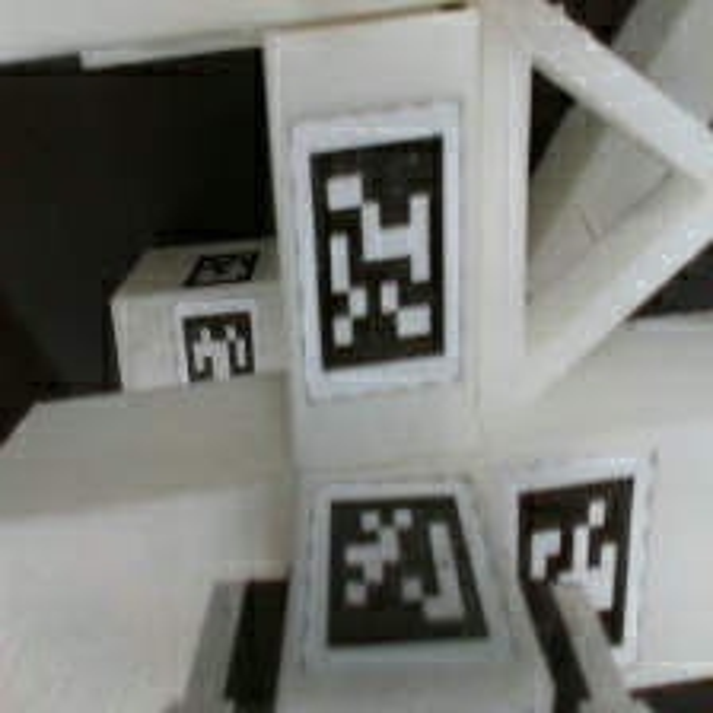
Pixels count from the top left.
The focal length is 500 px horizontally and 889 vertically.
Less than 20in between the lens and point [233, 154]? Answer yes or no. Yes
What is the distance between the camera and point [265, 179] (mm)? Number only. 173
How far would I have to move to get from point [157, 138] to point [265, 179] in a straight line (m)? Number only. 0.037
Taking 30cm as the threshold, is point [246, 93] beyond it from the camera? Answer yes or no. No
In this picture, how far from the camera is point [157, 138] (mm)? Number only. 170
